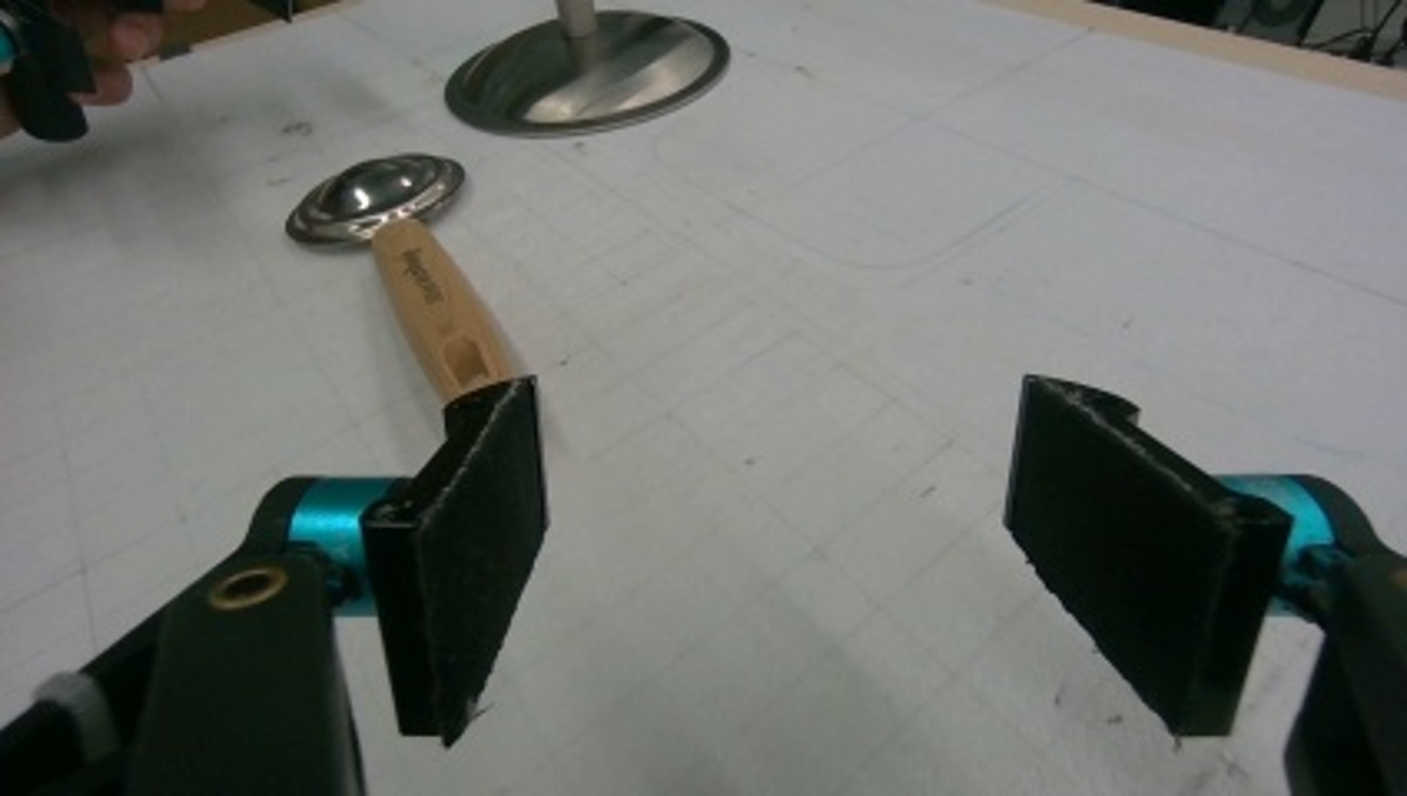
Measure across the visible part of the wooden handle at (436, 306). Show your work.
Physical size ≈ 2.2 cm
Opposite edges: (403, 323), (472, 289)
Apparent size = √((472 - 403)² + (323 - 289)²) = 77 px
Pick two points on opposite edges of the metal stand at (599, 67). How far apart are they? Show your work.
Physical size ≈ 14.1 cm
Opposite edges: (459, 67), (725, 67)
Apparent size = 725 - 459 = 266 px
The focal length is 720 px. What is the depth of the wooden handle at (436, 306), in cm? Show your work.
Distance = focal length × physical size / apparent size = 720 × 2.2 / 77 = 20.6 cm
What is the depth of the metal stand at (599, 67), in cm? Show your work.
Distance = focal length × physical size / apparent size = 720 × 14.1 / 266 = 38.2 cm
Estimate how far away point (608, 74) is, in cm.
34.7
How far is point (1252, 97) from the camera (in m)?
0.280
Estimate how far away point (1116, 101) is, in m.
0.291
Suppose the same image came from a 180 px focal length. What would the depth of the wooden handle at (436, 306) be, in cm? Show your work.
Distance = focal length × physical size / apparent size = 180 × 2.2 / 77 = 5.1 cm
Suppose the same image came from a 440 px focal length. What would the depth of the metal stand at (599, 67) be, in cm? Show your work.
Distance = focal length × physical size / apparent size = 440 × 14.1 / 266 = 23.3 cm
